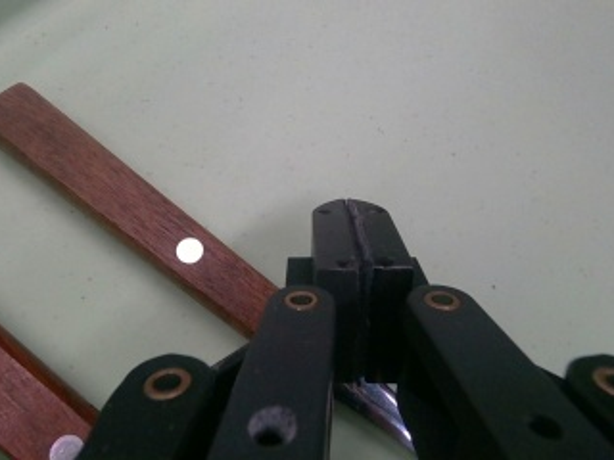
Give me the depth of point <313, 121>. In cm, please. 13
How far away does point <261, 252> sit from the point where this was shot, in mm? 110
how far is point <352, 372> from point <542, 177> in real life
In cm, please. 10
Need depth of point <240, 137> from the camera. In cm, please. 12
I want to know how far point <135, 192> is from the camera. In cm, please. 10
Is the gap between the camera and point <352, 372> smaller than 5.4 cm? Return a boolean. False
